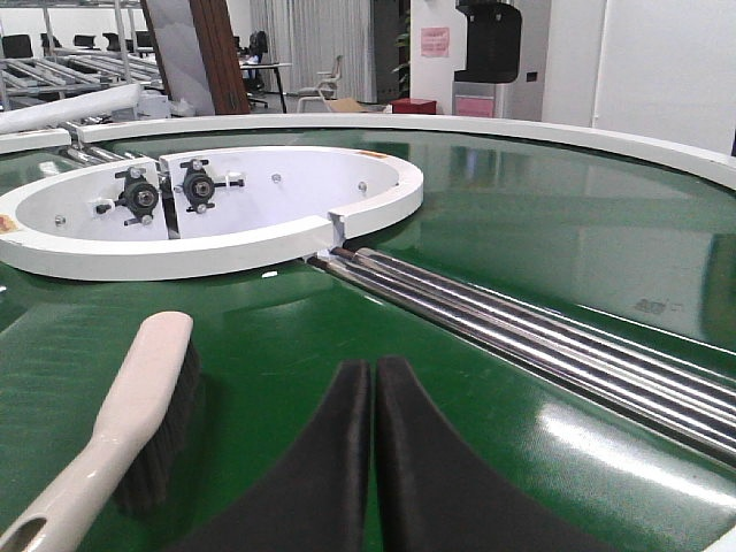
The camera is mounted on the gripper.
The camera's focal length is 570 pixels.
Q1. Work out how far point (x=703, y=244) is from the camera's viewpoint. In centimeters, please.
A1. 70.4

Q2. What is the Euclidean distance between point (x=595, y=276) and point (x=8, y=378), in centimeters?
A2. 56.3

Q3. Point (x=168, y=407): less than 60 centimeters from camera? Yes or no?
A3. Yes

